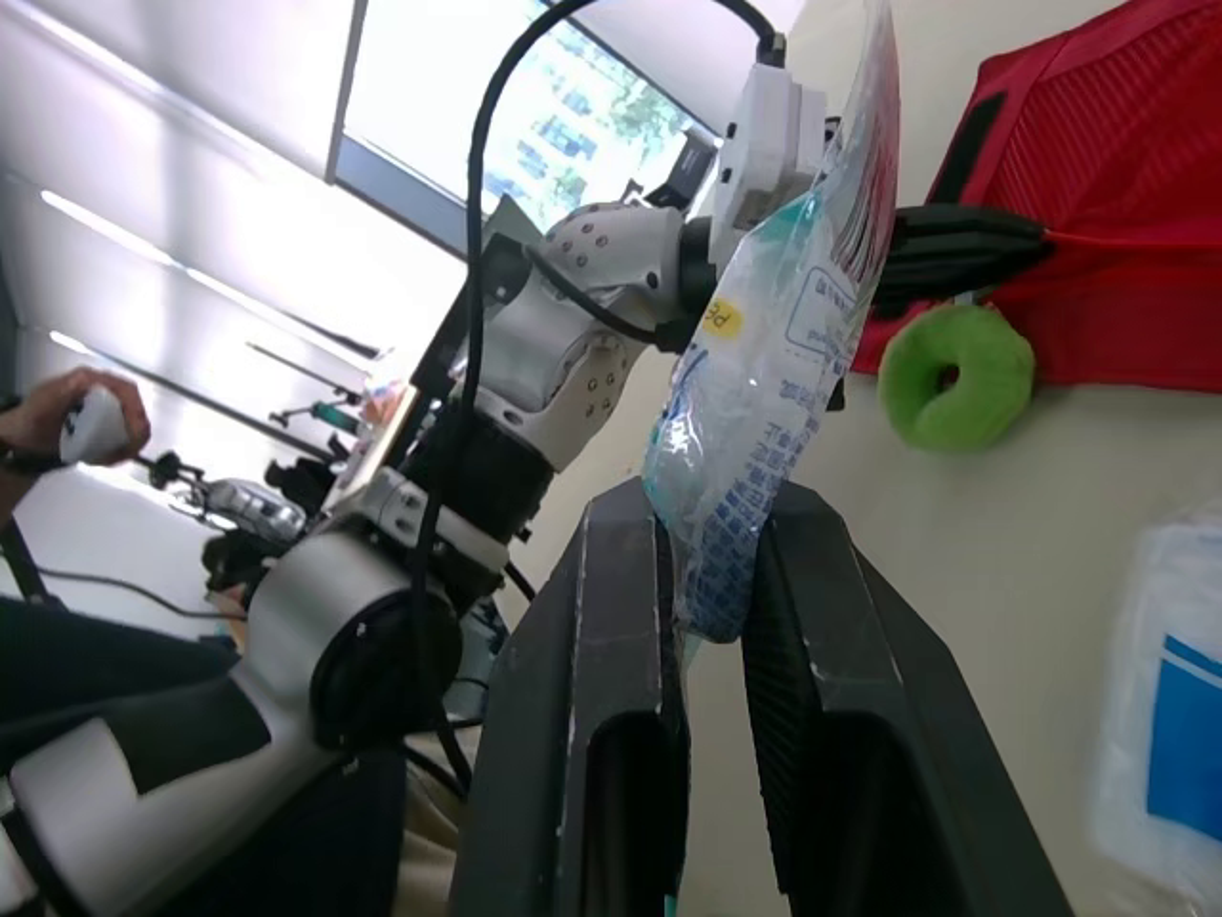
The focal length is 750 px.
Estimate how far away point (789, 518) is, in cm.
7.6
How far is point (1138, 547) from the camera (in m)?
0.224
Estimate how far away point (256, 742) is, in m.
0.286
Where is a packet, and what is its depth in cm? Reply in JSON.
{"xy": [783, 363], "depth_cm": 7.4}
